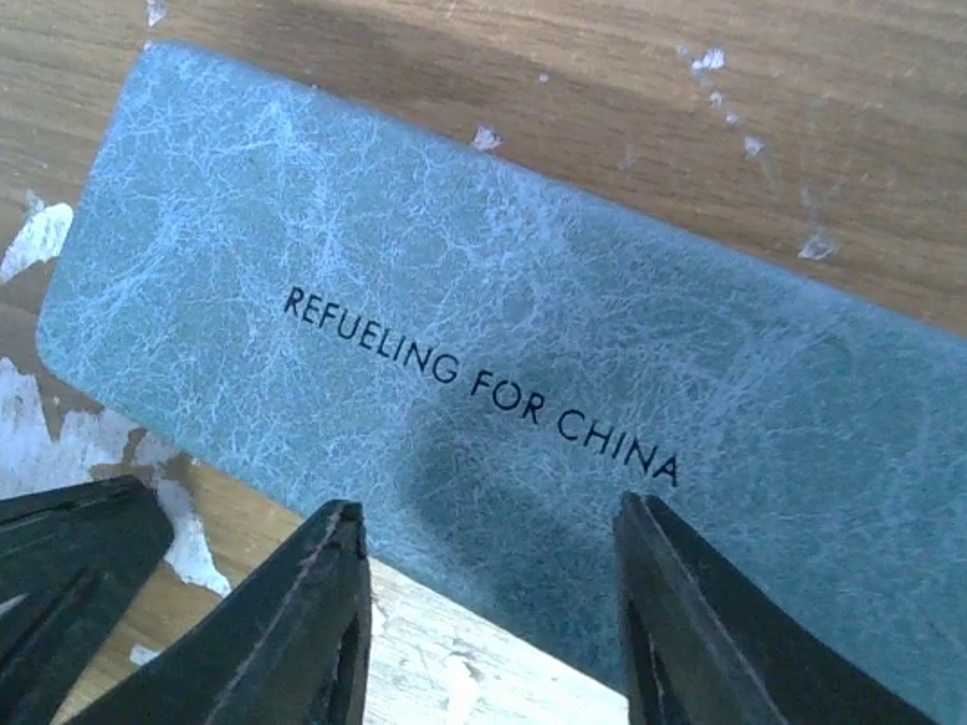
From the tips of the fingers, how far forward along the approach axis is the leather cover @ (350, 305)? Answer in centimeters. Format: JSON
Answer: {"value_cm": 2.8}
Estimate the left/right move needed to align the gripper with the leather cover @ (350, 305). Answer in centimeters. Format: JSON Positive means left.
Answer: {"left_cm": 2.2}
